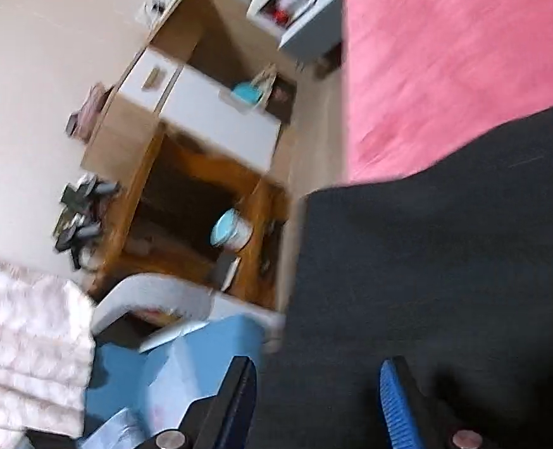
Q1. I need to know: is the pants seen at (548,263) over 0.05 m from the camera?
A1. yes

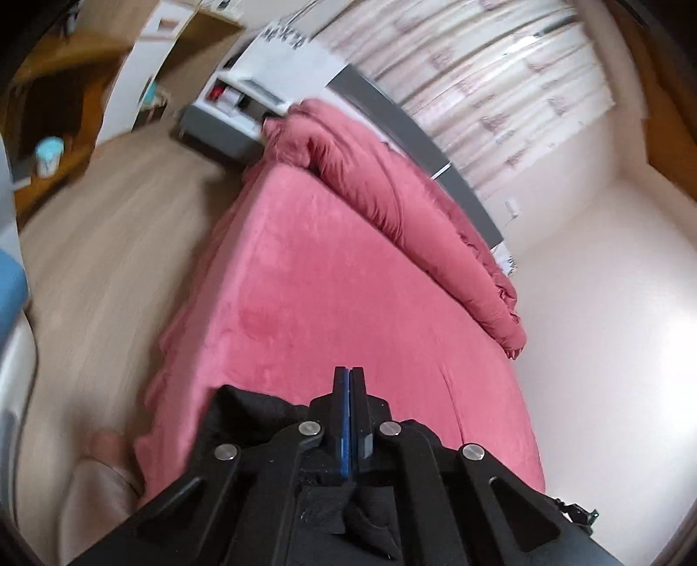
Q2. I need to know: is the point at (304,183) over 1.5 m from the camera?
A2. no

